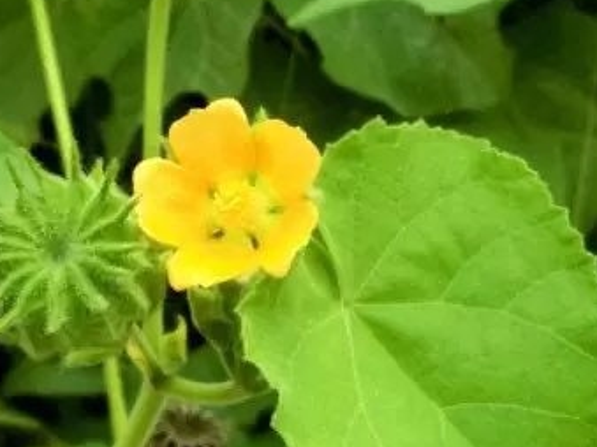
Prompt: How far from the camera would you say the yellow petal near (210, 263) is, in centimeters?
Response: 26.9

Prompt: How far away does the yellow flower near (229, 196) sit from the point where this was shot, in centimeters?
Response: 27.1

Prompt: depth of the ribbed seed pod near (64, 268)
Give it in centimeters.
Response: 27.1

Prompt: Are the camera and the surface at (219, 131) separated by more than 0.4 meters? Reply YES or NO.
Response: NO

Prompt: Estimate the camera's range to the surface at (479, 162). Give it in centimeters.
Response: 29.4

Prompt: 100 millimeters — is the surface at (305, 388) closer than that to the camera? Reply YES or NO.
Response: NO

